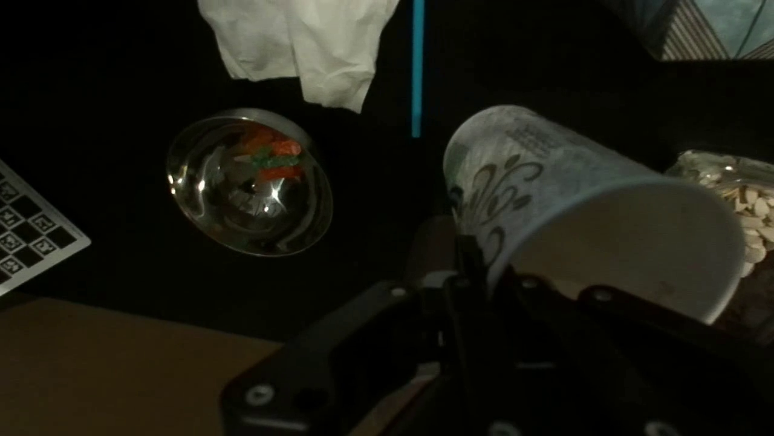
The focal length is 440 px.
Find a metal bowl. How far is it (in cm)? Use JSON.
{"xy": [221, 200], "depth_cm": 33.5}
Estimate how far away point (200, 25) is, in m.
0.313
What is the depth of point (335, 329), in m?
0.105
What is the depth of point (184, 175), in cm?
31.7
